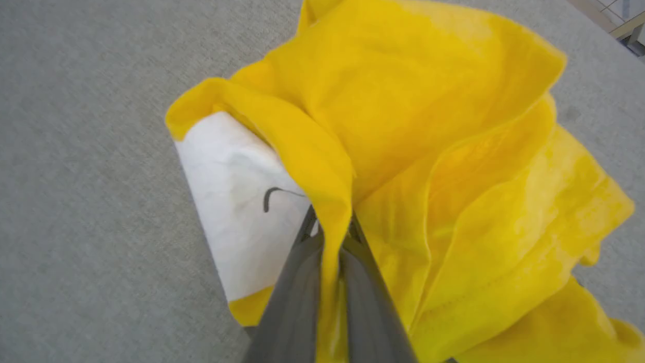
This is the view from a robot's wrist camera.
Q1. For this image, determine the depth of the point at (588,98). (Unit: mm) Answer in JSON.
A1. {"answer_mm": 129}

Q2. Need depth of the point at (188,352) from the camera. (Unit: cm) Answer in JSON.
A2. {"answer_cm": 9.8}

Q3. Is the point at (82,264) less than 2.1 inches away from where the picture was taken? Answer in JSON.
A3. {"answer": false}

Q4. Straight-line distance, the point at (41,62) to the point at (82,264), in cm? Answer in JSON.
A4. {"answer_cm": 9.5}

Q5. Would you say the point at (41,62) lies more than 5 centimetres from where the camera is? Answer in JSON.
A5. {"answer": true}

